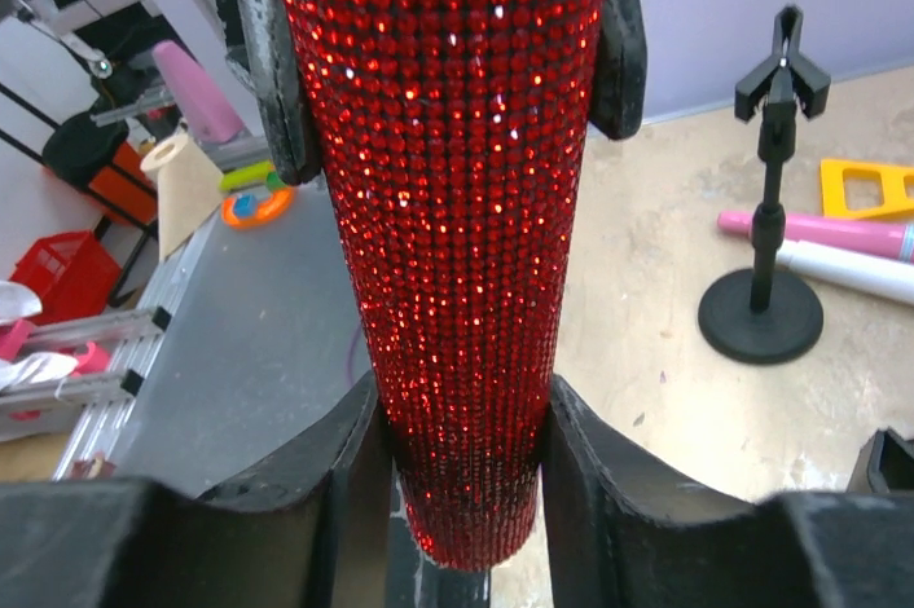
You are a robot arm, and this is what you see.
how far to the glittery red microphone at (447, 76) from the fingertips approx. 100 mm
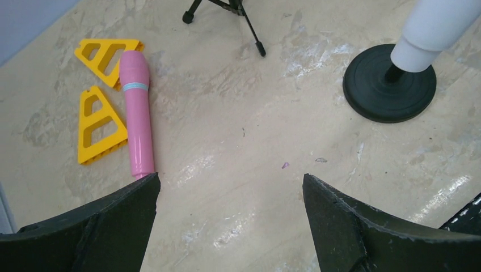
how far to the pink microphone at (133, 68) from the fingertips approx. 310 mm
